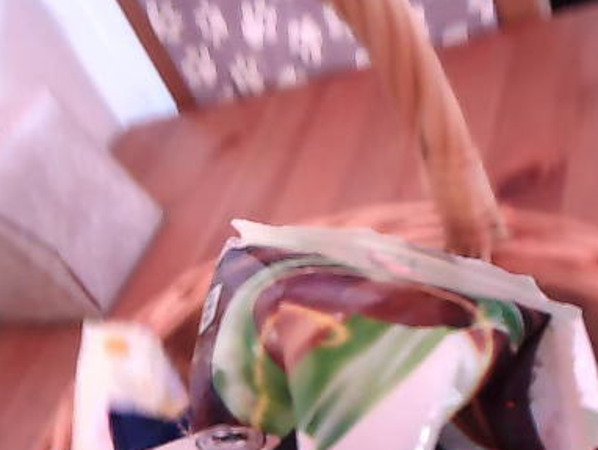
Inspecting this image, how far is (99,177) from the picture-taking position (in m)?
0.49

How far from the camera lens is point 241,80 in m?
0.61

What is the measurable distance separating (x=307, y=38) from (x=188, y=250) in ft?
0.64

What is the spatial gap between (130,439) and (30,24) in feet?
1.69

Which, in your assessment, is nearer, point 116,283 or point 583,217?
point 583,217

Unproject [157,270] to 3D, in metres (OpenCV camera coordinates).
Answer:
(-0.098, 0.032, 0.494)

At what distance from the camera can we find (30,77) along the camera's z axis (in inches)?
24.41

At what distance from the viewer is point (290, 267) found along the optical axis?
5.56 inches

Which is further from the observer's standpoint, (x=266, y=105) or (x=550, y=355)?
(x=266, y=105)

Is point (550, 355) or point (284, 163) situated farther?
point (284, 163)

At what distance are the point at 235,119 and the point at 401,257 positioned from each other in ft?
1.55

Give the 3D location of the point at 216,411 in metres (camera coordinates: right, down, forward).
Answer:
(-0.016, 0.036, 0.136)

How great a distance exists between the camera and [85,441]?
204 millimetres

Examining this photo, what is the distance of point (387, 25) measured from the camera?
147mm

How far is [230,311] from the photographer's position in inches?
5.66

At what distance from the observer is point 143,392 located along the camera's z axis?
0.692 ft

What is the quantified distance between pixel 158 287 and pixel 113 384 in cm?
26.6
